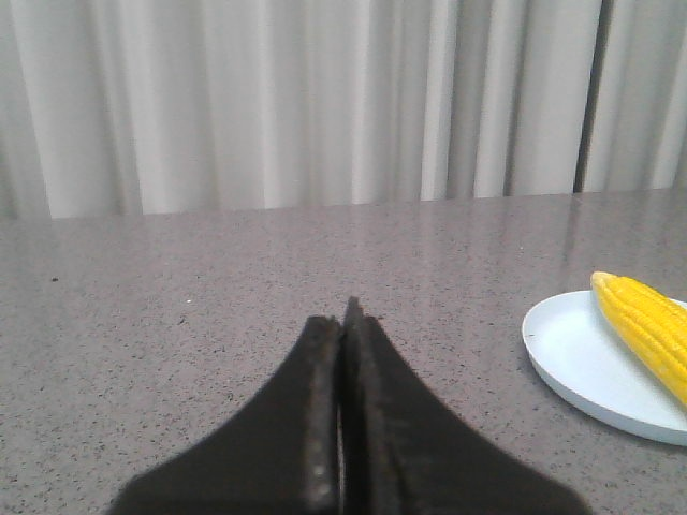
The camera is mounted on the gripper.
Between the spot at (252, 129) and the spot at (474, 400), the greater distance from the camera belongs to the spot at (252, 129).
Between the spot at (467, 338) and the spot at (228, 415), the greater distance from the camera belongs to the spot at (467, 338).
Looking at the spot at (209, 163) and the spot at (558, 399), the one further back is the spot at (209, 163).
